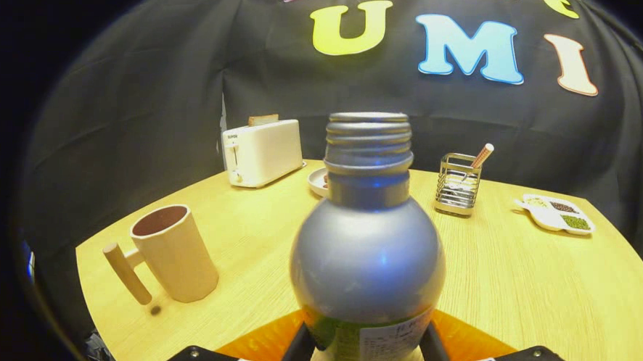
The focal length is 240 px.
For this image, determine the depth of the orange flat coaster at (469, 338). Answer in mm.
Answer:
The orange flat coaster at (469, 338) lies at roughly 72 mm from the camera.
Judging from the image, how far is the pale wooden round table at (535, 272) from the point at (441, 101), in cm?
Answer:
From the pale wooden round table at (535, 272) to the point at (441, 101) it is 59.7 cm.
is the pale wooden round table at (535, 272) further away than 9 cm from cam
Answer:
yes
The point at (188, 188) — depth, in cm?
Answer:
The z-distance from the camera to the point at (188, 188) is 74.4 cm.
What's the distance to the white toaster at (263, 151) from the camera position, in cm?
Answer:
The white toaster at (263, 151) has a depth from the camera of 58.7 cm.
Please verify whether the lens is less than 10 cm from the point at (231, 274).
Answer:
no
